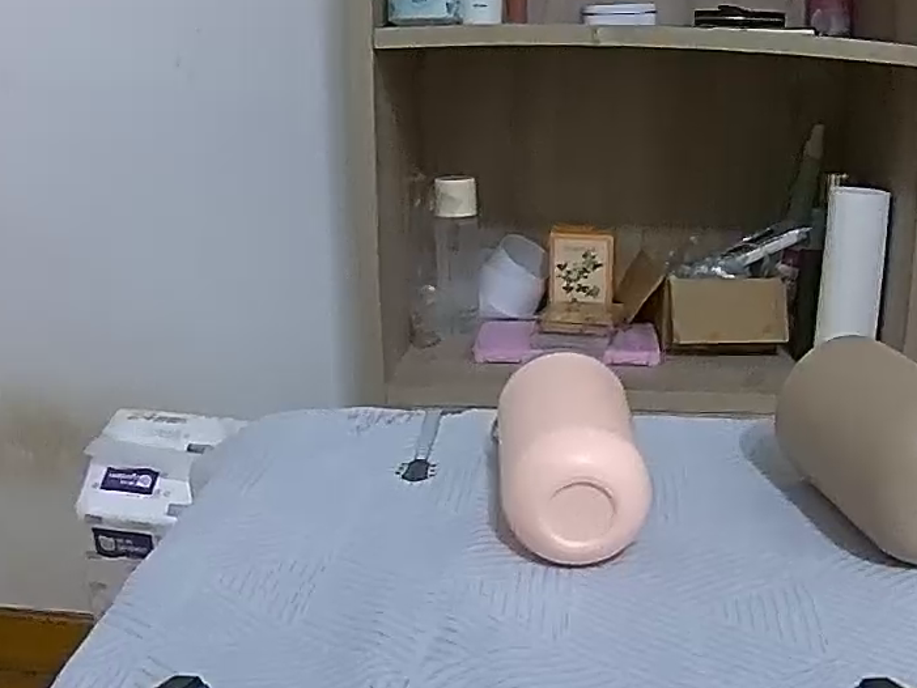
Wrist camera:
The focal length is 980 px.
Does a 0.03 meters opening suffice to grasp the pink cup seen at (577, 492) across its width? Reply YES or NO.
NO

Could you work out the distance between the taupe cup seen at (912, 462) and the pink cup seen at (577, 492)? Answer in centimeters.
about 13.7 centimeters

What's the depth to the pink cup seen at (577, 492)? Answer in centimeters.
about 37.9 centimeters

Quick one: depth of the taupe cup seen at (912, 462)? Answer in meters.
about 0.373 meters

